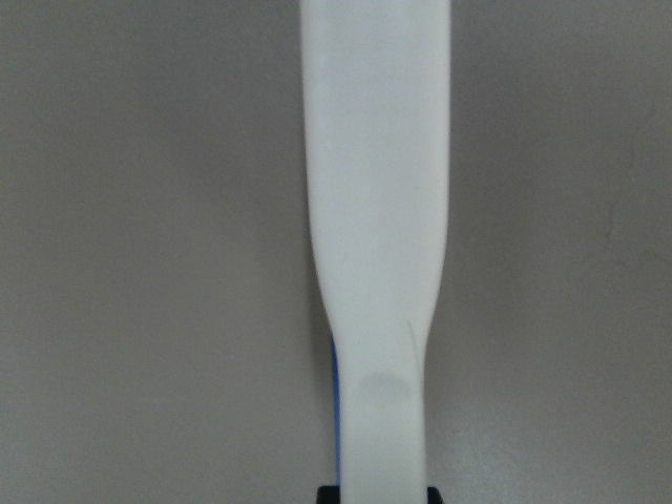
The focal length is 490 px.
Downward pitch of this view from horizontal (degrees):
81
